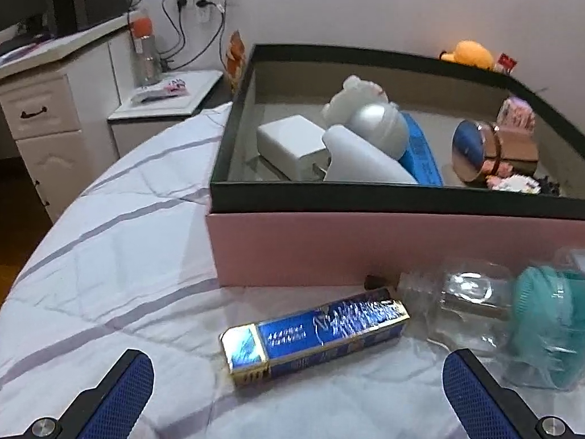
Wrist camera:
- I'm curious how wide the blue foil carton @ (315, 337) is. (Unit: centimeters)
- 2.3 centimeters
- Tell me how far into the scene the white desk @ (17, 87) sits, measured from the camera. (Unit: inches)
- 26.9 inches
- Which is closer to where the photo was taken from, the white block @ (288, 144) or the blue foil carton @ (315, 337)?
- The blue foil carton
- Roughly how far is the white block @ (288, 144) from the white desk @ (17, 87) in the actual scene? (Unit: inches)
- 39.3 inches
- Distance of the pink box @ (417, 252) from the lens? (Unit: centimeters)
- 15.4 centimeters
